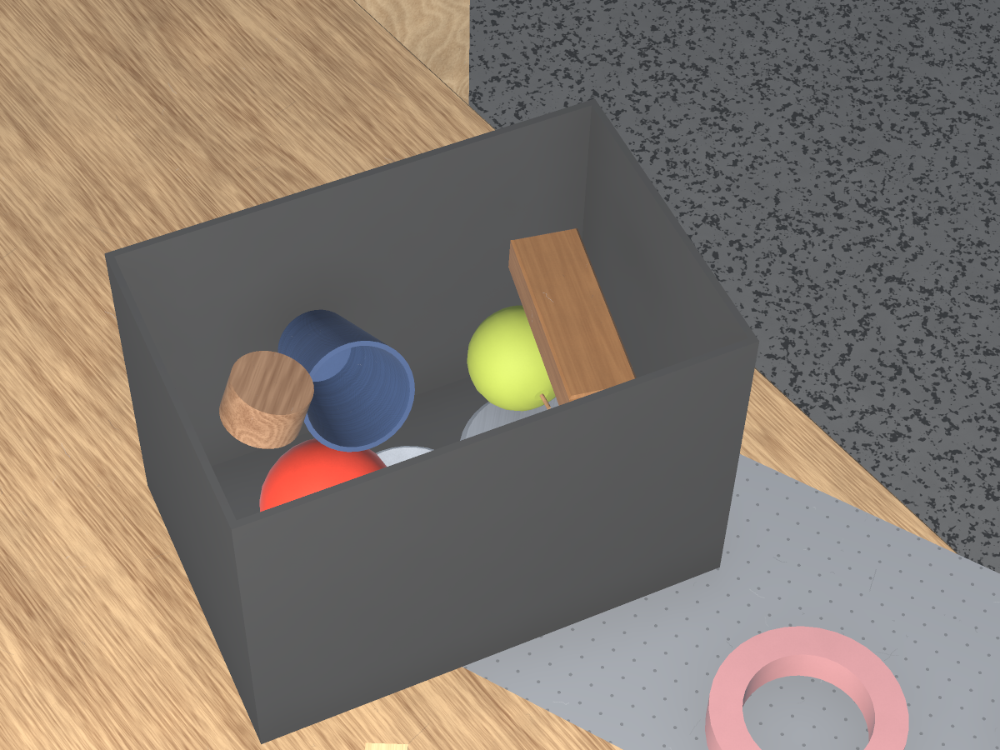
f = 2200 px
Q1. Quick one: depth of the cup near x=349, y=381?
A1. 1.32 m

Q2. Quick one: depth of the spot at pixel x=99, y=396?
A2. 1.43 m

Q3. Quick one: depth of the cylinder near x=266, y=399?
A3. 1.20 m

